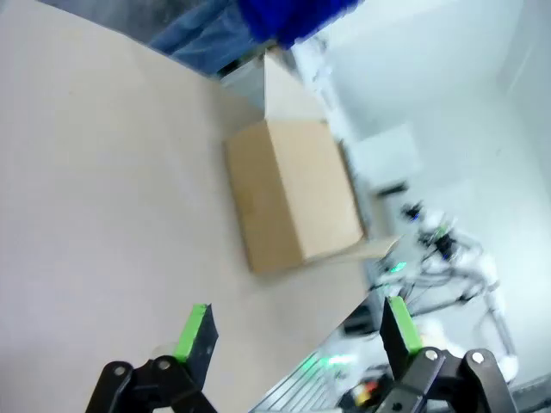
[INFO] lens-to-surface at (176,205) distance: 42 cm
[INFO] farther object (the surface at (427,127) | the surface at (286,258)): the surface at (427,127)
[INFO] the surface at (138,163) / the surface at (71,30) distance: 23 cm
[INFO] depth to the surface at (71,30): 32 cm
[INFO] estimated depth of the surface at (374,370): 102 cm
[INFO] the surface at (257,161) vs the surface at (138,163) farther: the surface at (257,161)
